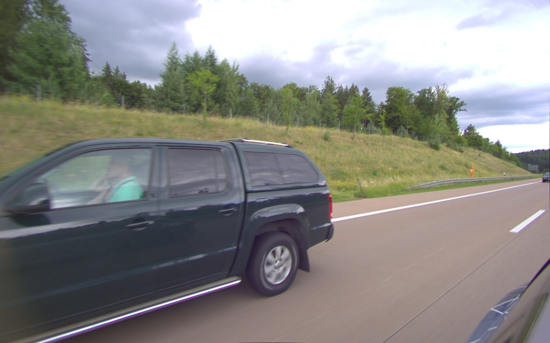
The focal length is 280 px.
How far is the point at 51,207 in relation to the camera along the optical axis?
2.13 metres

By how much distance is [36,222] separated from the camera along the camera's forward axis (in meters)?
2.00

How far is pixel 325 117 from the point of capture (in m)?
49.0

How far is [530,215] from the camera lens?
30.8 ft

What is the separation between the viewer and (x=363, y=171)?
2527 centimetres

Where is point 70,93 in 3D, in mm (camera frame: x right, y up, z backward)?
(-17092, 6133, -24265)

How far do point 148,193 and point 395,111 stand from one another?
8101 centimetres

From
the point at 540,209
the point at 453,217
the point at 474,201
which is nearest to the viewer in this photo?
the point at 453,217

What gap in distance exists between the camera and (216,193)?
3008 mm

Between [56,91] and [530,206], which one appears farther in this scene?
[56,91]

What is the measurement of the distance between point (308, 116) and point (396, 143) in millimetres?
15226

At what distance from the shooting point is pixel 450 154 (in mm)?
58349

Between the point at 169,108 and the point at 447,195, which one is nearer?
the point at 447,195

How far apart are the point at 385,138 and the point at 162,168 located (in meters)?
49.2

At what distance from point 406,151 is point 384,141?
11.1 ft

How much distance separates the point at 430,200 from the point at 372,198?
265 centimetres

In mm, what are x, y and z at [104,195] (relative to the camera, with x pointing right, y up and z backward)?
(-1372, -214, -2340)

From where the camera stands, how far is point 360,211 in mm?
9988

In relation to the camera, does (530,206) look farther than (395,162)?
No

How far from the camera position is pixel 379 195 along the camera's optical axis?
1603 cm

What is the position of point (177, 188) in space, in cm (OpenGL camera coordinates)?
(-83, -18, -252)

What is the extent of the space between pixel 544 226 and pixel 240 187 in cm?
883

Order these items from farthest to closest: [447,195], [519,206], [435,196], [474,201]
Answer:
1. [447,195]
2. [435,196]
3. [474,201]
4. [519,206]
